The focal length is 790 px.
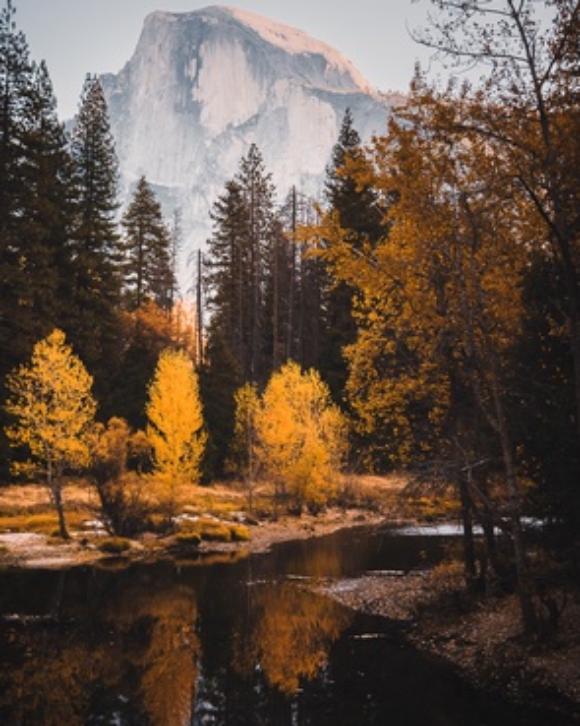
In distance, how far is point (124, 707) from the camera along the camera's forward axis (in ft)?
53.0

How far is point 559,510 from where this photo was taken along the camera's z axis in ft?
60.5

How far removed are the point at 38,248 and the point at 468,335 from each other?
1310 inches

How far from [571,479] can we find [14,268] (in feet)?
110

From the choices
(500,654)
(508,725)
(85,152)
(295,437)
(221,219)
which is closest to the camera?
(508,725)

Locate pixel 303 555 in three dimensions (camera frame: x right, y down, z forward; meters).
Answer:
(0.48, 8.09, 34.46)

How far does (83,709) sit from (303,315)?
190 feet

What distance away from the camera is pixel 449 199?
16537mm

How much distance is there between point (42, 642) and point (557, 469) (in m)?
13.0

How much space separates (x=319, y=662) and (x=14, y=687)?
680 cm

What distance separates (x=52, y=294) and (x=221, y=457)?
16.3 metres

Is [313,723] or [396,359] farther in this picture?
[396,359]

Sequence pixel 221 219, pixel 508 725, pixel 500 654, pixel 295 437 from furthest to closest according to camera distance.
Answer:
pixel 221 219 → pixel 295 437 → pixel 500 654 → pixel 508 725

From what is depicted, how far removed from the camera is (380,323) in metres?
18.5

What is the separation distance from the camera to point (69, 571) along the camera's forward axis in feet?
98.2

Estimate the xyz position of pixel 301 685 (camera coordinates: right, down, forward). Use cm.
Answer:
(19, 672, 1722)

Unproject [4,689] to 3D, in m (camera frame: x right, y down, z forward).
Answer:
(-5.88, 6.69, 16.26)

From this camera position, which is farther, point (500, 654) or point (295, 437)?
point (295, 437)

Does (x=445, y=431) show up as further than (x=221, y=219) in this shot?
No

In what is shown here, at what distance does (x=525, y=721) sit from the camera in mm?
14523

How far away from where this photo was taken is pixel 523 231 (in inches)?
657

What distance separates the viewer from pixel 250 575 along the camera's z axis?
3026 centimetres

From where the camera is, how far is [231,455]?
53.7m
